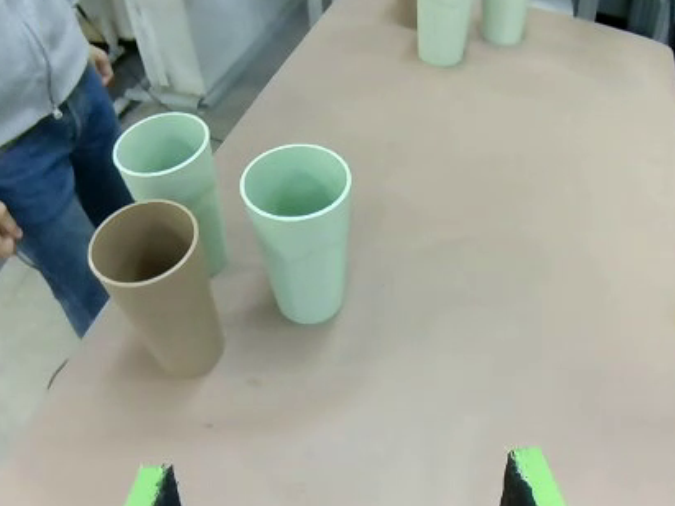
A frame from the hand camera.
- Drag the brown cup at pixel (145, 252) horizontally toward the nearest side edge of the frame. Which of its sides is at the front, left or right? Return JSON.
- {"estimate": "left"}
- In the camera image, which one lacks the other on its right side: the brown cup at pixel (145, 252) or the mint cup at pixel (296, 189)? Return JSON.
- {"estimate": "the mint cup"}
